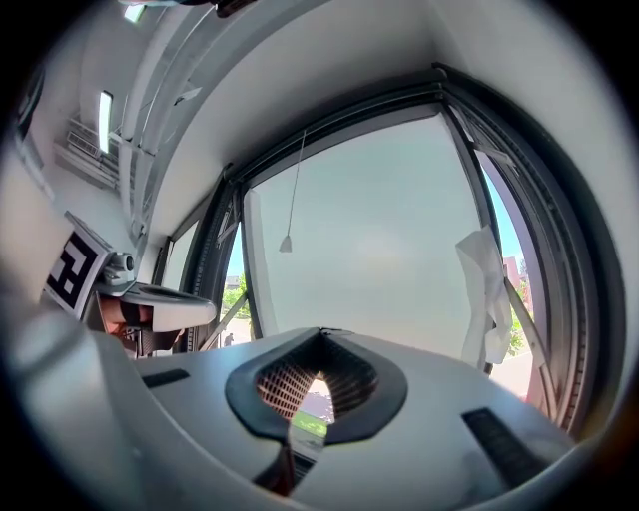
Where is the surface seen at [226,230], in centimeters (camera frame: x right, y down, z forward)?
(-36.5, -8.9, 53.4)

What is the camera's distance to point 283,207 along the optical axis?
535mm

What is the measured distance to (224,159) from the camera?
22.26 inches

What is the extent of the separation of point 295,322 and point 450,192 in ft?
2.012

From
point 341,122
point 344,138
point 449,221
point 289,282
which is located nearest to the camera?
point 449,221

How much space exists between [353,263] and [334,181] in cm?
25.8

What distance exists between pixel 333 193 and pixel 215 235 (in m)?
0.443

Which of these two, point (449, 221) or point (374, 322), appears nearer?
point (449, 221)

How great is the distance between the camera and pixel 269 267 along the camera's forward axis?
1.859ft

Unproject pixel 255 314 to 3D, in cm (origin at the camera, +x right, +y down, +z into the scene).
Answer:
(-27.0, 26.2, 58.0)

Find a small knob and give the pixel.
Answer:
(287, 244)

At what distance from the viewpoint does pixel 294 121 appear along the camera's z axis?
0.433m

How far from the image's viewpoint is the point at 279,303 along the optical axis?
0.542 metres

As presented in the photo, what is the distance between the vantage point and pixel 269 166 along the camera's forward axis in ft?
1.627

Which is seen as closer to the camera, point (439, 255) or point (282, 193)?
point (439, 255)

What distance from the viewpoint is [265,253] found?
57.9 cm

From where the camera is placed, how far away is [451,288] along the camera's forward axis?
0.284m

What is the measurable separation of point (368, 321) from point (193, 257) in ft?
1.966
